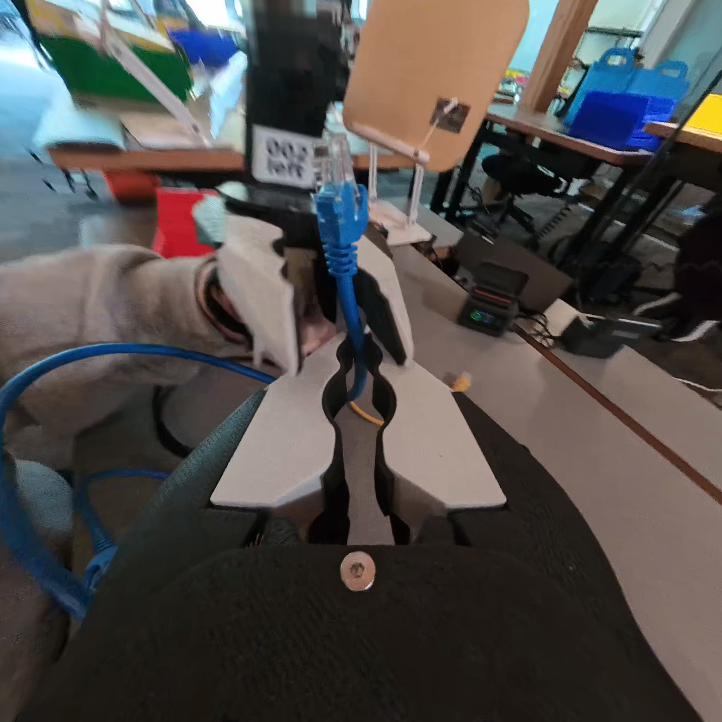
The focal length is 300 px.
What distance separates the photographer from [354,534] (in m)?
0.27

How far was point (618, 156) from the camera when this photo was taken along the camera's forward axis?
4.167 ft

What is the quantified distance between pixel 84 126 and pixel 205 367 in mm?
521

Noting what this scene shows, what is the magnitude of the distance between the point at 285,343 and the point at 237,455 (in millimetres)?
36

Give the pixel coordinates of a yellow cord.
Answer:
(367, 416)

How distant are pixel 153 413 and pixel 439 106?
2.087ft

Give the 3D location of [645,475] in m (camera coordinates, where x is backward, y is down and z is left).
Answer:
(-0.350, 0.133, -0.329)

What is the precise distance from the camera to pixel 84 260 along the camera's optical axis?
0.23m

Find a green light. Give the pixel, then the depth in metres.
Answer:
(477,316), 0.471 metres

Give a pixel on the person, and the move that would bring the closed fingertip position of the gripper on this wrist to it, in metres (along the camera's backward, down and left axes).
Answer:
(113, 305), offset (-0.070, -0.028, 0.183)

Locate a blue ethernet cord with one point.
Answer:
(343, 273)

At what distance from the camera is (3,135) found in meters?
2.45

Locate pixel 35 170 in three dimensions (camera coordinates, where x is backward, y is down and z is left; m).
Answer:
(-2.161, -1.359, 2.319)

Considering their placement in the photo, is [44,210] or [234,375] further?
[44,210]

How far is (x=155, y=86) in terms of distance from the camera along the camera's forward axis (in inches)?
21.11

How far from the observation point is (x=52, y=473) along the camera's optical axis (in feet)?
1.07

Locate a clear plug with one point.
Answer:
(336,160)

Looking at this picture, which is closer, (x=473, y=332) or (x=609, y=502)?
(x=609, y=502)

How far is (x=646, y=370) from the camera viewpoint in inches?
18.96

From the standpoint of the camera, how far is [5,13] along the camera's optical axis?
340.2 centimetres

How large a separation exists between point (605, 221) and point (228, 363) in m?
1.74

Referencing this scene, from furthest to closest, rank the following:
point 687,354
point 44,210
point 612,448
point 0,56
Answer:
point 0,56
point 44,210
point 687,354
point 612,448
